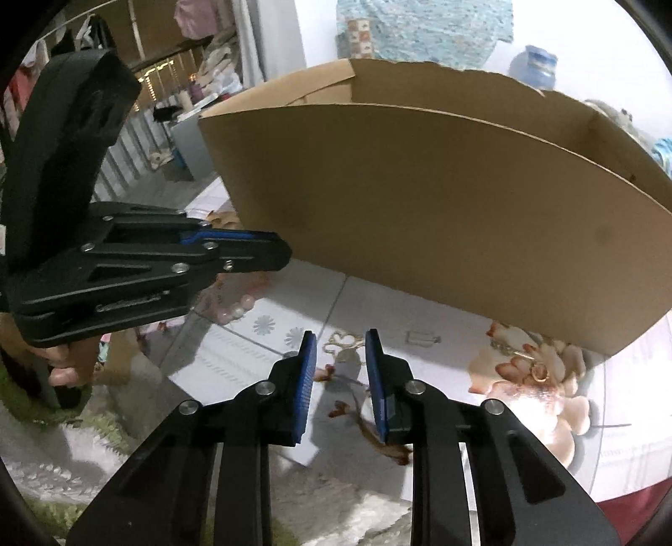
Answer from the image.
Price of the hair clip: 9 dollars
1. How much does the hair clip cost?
The hair clip costs 9 dollars.
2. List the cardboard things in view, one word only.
Box
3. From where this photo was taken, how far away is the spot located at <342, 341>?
14.4 centimeters.
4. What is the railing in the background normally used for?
It is normally used to keep people from falling over an edge.
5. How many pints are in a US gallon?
There are 8 pints in a US gallon.
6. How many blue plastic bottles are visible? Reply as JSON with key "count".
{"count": 1}
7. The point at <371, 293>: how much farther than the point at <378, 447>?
5.6 centimeters.
